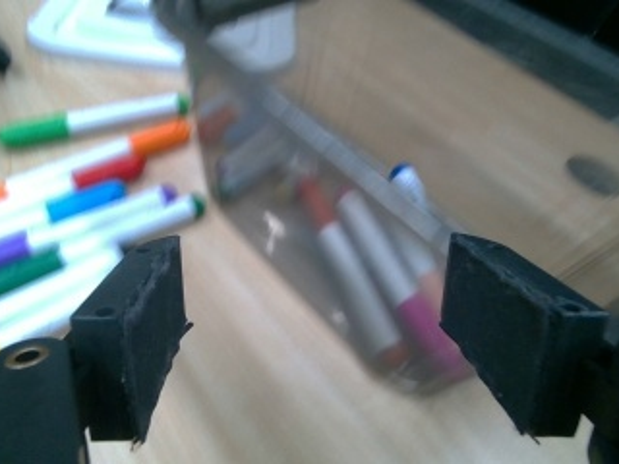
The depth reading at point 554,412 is 7.4 cm.
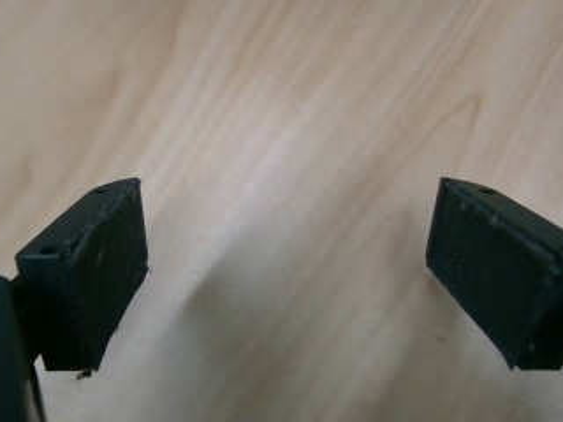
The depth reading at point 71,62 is 16.4 cm.
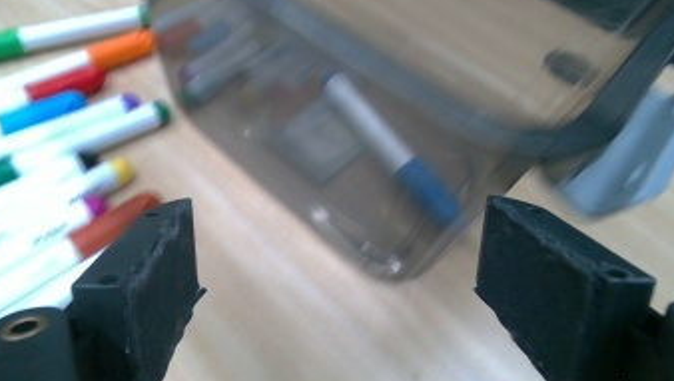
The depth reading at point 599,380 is 7.2 cm.
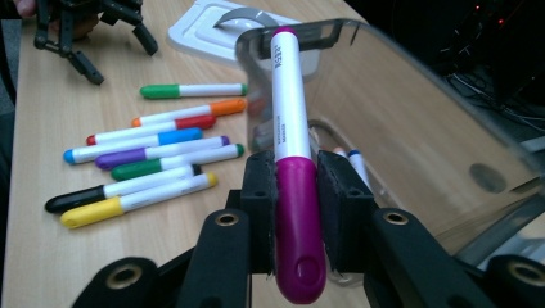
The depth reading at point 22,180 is 26.2 cm.
